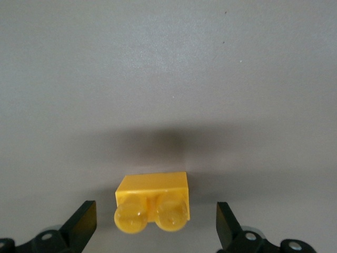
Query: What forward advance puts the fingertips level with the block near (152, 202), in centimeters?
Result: 0.5 centimeters
